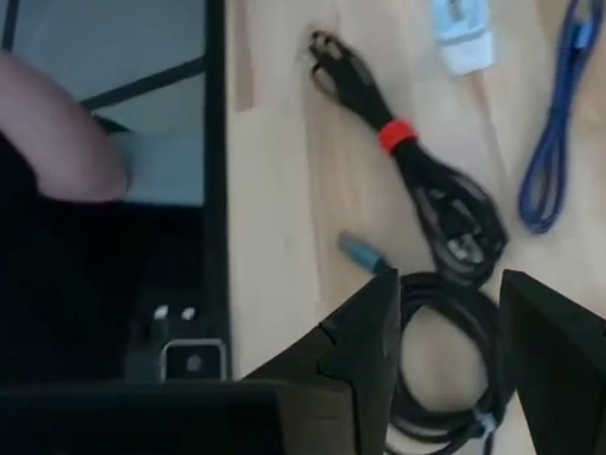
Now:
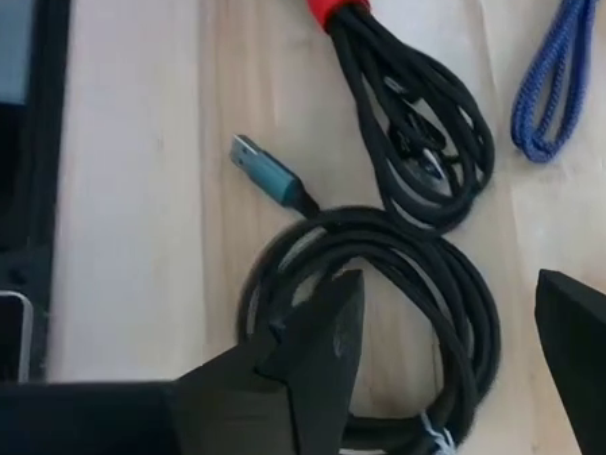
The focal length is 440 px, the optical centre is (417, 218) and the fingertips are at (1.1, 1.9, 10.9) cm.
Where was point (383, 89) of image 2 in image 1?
[432, 196]
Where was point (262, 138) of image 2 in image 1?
[357, 231]
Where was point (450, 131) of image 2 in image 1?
[476, 218]
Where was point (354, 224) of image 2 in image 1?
[421, 285]
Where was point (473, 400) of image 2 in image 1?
[505, 395]
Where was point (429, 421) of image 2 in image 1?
[478, 411]
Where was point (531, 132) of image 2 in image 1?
[533, 213]
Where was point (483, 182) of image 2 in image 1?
[502, 251]
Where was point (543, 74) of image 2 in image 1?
[538, 172]
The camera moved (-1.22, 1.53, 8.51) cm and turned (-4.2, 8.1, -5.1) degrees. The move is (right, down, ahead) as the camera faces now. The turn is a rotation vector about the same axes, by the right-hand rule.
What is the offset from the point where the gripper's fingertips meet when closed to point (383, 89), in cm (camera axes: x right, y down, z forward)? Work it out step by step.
Match in image 1: (432, 196)
Lens distortion: small
Without the rotation = (432, 196) rotated by (4.2, -8.1, 5.1) degrees = (373, 162)
Disparity in y = 162 − 89 = 73 px
Pixels from centre = 162 − 218 = -56 px
Depth = (focal length × move down − pixels from centre × move ahead) ÷ disparity = (440 × 1.53 − (-56) × 8.51) ÷ 73 = (673.2 − (-476.56)) ÷ 73 = 1149.76 ÷ 73 = 15.8 cm
Right of the camera = (x − centre x) × depth ÷ focal length = (383 − 417) × 15.8 ÷ 440 = -1.2 cm
Down from the camera = (y − centre y) × depth ÷ focal length = (89 − 218) × 15.8 ÷ 440 = -4.6 cm
From the fingertips = (right, down, depth) − fingertips = (-1.2, -4.6, 15.8) − (1.1, 1.9, 10.9) = (-2.3, -6.5, 4.9) cm
Between the fingers? no
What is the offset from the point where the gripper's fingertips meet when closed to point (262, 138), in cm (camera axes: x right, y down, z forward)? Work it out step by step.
Match in image 1: (357, 231)
Lens distortion: small
Without the rotation = (357, 231) rotated by (4.2, -8.1, 5.1) degrees = (292, 190)
Disparity in y = 190 − 138 = 52 px
Pixels from centre = 190 − 218 = -28 px
Depth = (focal length × move down − pixels from centre × move ahead) ÷ disparity = (440 × 1.53 − (-28) × 8.51) ÷ 52 = (673.2 − (-238.28)) ÷ 52 = 911.48 ÷ 52 = 17.5 cm
Right of the camera = (x − centre x) × depth ÷ focal length = (262 − 417) × 17.5 ÷ 440 = -6.2 cm
Down from the camera = (y − centre y) × depth ÷ focal length = (138 − 218) × 17.5 ÷ 440 = -3.2 cm
From the fingertips = (right, down, depth) − fingertips = (-6.2, -3.2, 17.5) − (1.1, 1.9, 10.9) = (-7.3, -5.1, 6.6) cm
Between the fingers? no
